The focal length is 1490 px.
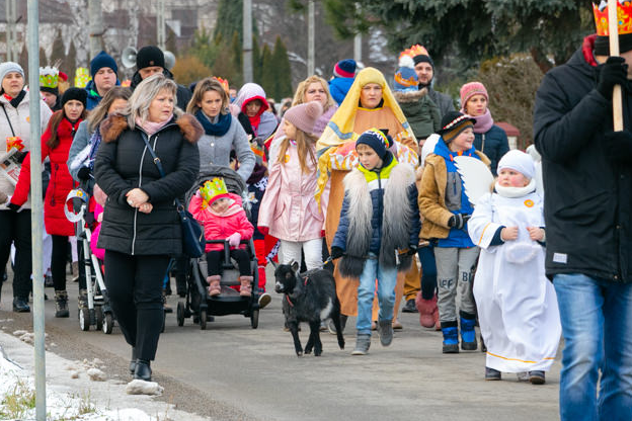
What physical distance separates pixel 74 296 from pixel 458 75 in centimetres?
1437

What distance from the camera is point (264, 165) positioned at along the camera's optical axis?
16099 millimetres

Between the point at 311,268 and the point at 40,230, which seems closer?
the point at 40,230

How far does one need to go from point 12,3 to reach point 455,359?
45.5m

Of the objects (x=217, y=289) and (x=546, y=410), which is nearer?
(x=546, y=410)

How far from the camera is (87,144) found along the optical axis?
12.9m

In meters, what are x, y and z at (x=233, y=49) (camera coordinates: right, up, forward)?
(-3.79, 7.41, 68.19)

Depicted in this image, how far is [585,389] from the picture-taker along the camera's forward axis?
21.7 feet

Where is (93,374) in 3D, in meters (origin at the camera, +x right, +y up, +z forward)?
(-1.49, -1.11, 9.97)

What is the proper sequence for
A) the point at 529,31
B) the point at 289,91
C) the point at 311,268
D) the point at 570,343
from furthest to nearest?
the point at 289,91 → the point at 529,31 → the point at 311,268 → the point at 570,343

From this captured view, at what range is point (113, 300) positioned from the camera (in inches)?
385

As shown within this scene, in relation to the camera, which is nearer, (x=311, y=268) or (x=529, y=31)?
(x=311, y=268)

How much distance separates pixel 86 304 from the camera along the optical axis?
13.0m

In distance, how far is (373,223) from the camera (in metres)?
11.8

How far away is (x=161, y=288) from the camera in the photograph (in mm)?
9844

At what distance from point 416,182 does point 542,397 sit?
153 inches

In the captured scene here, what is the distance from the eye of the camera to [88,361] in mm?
10951

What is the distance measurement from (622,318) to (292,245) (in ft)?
23.4

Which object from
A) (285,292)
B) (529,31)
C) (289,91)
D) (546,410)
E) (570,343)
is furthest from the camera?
(289,91)

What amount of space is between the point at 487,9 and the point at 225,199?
11.1 meters

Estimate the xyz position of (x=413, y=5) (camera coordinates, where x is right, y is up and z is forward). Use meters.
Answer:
(1.60, 3.35, 24.31)

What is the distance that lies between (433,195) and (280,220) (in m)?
1.94

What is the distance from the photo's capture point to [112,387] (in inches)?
380
